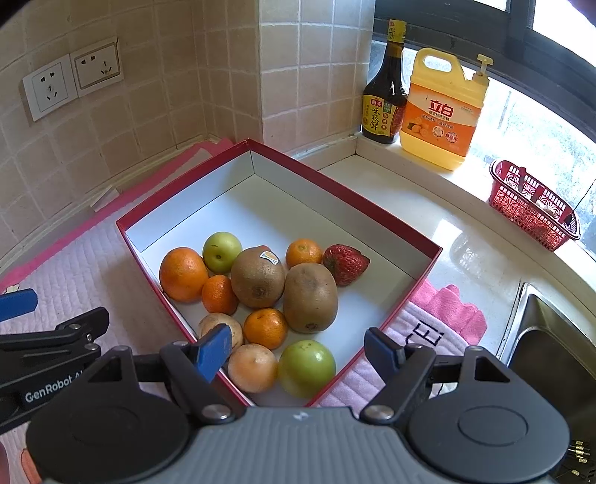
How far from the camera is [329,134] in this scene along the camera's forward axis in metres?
0.498

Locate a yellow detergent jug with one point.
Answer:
[443,112]

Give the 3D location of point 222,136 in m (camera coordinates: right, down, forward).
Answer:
(-0.151, -0.235, 0.482)

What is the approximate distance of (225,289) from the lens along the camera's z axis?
258 millimetres

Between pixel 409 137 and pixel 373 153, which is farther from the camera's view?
pixel 373 153

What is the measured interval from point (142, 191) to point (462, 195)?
58.6cm

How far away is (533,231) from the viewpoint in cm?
35.5

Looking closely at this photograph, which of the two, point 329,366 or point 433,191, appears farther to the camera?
point 433,191

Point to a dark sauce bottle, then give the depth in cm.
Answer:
(383, 86), 44.5 cm

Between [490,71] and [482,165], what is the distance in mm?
227

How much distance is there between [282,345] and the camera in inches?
9.69

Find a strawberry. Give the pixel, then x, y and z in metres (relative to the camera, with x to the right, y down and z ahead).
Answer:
[344,263], at (0.044, 0.006, 0.268)

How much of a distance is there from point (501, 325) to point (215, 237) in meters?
0.388

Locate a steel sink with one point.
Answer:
(551, 335)

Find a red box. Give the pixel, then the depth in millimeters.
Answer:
(376, 209), 277 millimeters

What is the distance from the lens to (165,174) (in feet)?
1.443

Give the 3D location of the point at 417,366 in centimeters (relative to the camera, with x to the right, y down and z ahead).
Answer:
(3.5, 3.2, 7.2)

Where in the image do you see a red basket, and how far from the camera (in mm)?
(532, 205), 333 mm

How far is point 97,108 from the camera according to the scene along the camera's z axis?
0.312 meters

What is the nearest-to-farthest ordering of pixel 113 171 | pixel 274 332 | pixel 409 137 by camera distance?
pixel 274 332 → pixel 113 171 → pixel 409 137

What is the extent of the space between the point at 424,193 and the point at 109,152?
23.61 inches

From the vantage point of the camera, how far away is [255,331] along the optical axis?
0.235 m

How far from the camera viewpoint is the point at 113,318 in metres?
0.264
